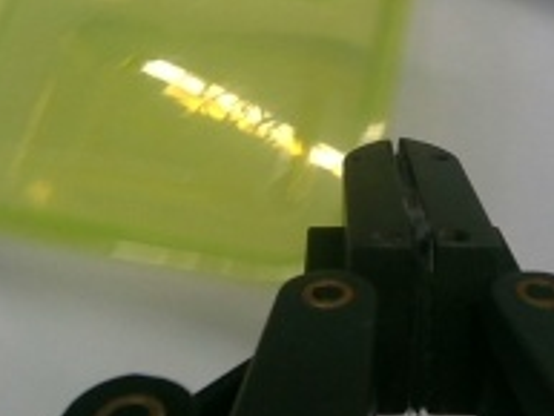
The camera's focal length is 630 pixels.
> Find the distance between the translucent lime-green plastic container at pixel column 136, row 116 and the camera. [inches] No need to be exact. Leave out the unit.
9
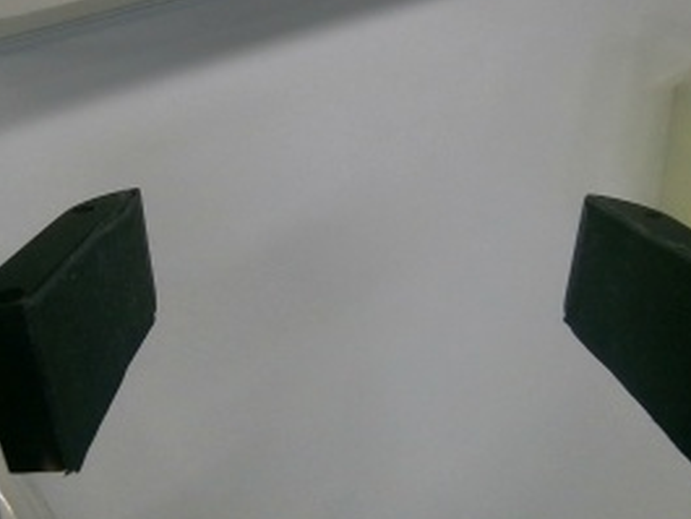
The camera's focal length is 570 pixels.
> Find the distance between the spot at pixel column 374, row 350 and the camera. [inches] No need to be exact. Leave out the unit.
9
